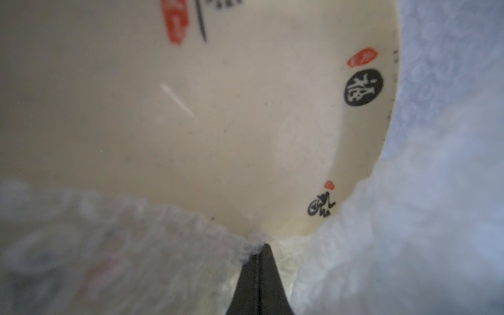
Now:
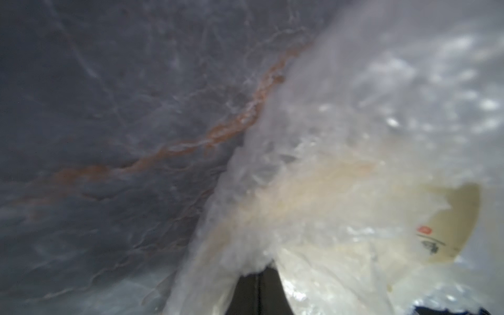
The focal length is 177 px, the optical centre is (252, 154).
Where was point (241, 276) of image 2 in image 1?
moved
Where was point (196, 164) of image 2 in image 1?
moved
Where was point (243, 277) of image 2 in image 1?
moved
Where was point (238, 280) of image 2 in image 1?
moved
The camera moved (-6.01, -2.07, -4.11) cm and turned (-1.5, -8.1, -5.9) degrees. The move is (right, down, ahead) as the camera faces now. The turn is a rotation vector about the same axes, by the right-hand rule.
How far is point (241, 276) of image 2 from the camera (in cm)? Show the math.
Match in image 1: it moved, so can't triangulate
Estimated depth ≈ 7.1 cm
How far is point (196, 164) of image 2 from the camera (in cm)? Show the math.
Match in image 1: it moved, so can't triangulate
Estimated depth ≈ 6.7 cm
